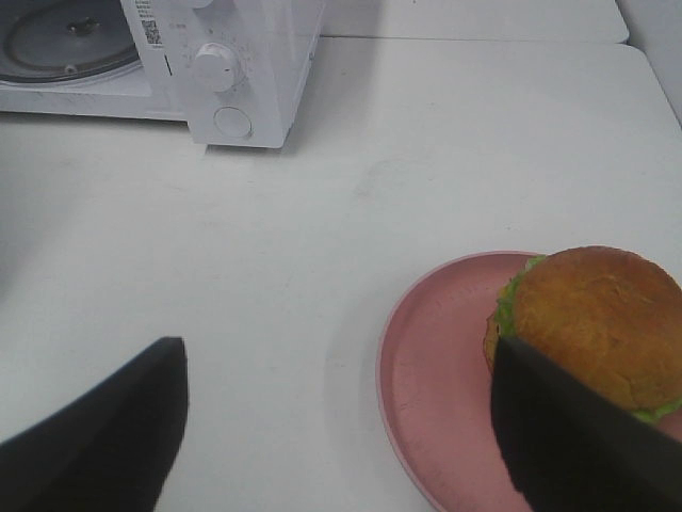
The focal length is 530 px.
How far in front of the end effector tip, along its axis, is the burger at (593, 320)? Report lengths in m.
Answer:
That'd be 0.149 m.
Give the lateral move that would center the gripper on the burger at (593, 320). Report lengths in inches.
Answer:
Probably 5.4 in right.
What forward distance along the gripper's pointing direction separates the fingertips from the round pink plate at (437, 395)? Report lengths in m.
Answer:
I'd say 0.202 m.
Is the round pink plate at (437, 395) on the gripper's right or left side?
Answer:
Right, I think.
